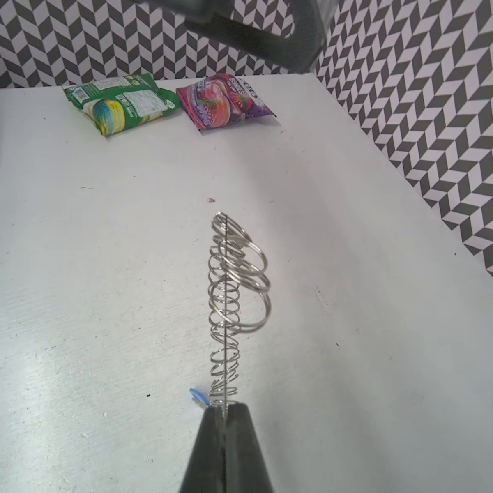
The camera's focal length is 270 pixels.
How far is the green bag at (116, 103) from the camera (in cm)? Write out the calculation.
True size: about 16.5 cm
Opposite edges: (83, 111), (174, 92)
Apparent size = sqrt((174 - 83)^2 + (111 - 92)^2) = 93 px
Distance = focal length * true size / apparent size = 270 * 16.5 / 93 = 47.9 cm
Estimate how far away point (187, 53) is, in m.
0.550
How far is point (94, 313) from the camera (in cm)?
30.4
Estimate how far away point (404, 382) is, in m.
0.312
